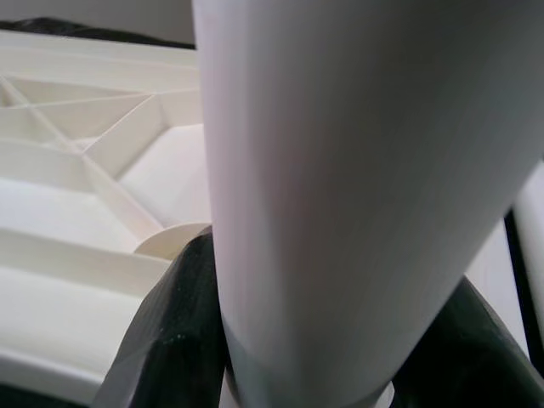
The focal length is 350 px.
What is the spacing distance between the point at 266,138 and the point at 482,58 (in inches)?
1.05

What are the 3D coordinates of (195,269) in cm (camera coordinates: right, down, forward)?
(-1.5, 1.3, 6.5)

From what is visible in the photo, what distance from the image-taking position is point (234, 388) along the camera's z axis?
0.067 meters

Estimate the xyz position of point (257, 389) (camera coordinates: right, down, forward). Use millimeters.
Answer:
(-3, 35, 62)

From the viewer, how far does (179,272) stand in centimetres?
6.5

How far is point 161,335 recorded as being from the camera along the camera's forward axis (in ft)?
0.181

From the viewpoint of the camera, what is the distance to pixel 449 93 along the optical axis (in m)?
0.039

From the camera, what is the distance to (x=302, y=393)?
0.059 metres

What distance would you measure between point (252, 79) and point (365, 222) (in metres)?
0.025

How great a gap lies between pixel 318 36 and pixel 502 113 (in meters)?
0.024

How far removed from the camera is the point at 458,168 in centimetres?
4.5

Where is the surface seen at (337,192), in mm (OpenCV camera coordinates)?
(9, -1, 47)

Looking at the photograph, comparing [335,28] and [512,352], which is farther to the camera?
[512,352]

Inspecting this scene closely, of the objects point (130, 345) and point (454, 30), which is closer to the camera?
point (454, 30)

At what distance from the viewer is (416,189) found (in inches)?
1.80

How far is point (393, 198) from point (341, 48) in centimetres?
2.1

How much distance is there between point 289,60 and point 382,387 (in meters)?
0.058

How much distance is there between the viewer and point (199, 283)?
6.2cm

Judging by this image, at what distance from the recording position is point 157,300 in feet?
0.200
